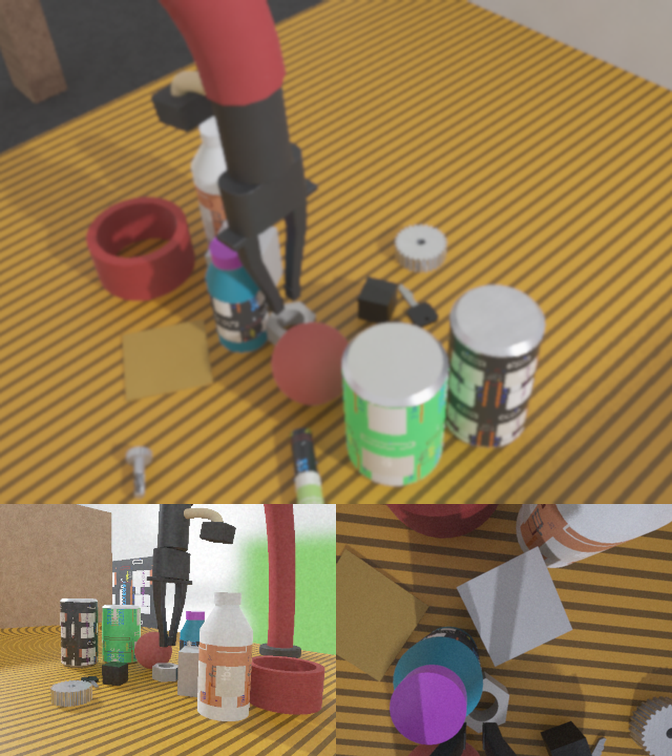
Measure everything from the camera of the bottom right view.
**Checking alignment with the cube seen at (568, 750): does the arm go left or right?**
It's right for the cube seen at (568, 750).

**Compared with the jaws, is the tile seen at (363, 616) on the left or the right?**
Left for the tile seen at (363, 616).

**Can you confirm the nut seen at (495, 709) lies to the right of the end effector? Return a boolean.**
true

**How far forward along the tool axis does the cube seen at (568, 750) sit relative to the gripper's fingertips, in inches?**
Estimated 1.0 in.

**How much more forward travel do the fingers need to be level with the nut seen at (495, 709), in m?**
0.039 m along the approach axis.

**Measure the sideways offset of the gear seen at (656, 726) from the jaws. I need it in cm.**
From here, 14.4 cm right.

